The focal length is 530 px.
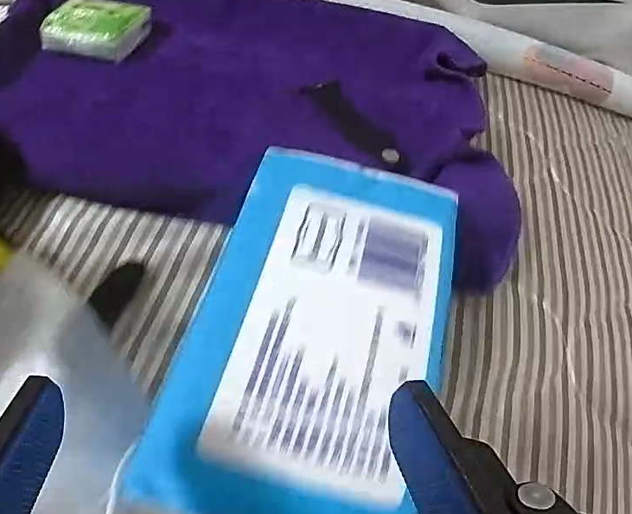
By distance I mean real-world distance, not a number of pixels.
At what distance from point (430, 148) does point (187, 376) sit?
179 millimetres

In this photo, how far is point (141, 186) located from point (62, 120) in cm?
10.1

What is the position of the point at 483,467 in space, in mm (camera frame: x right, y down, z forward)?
(31, 36, 85)

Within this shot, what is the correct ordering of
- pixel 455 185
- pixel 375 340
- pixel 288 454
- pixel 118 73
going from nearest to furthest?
pixel 288 454, pixel 375 340, pixel 455 185, pixel 118 73

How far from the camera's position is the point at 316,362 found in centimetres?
16.9

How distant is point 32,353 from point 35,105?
0.223m

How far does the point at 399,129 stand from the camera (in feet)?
1.073

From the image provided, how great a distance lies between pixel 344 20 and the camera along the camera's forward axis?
373 mm

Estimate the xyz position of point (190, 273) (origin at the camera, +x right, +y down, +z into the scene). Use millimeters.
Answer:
(-61, 8, 256)

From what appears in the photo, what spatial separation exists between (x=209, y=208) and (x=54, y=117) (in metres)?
0.139

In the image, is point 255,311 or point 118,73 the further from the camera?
point 118,73

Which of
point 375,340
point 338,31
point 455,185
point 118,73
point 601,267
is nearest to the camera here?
point 375,340

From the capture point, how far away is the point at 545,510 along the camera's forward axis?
73mm

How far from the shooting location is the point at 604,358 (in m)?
0.257

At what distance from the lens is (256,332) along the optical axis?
173 millimetres

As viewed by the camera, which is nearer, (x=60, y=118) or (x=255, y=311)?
(x=255, y=311)

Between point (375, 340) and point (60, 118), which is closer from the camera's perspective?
point (375, 340)

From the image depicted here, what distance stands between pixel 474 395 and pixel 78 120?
28.0cm

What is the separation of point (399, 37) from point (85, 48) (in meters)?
0.233

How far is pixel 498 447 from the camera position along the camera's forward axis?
8.72 inches

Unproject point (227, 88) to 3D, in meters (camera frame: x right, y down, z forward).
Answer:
(-0.057, -0.113, 0.341)

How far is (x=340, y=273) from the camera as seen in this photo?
0.192 metres

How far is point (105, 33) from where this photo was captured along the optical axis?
0.337m
